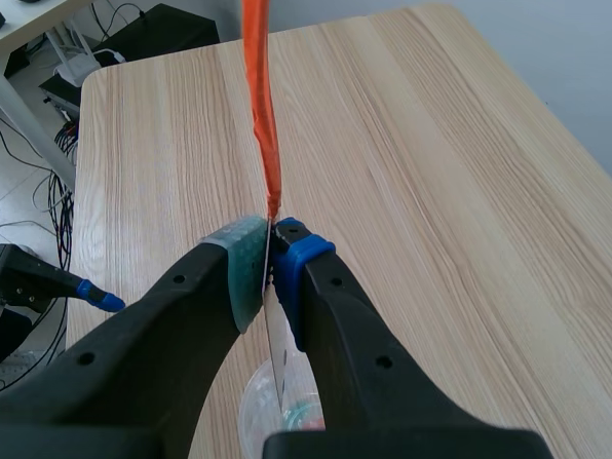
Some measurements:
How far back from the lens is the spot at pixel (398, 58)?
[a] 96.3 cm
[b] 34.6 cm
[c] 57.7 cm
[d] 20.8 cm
[c]
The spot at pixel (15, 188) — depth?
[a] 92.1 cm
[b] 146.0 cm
[b]
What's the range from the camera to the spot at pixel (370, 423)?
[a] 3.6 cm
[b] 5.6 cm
[b]
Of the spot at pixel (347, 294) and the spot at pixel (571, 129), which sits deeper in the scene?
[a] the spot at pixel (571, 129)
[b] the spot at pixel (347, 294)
[a]
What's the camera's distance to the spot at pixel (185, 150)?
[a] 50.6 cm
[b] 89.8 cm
[a]
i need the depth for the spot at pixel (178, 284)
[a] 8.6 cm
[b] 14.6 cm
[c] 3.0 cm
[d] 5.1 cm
[a]
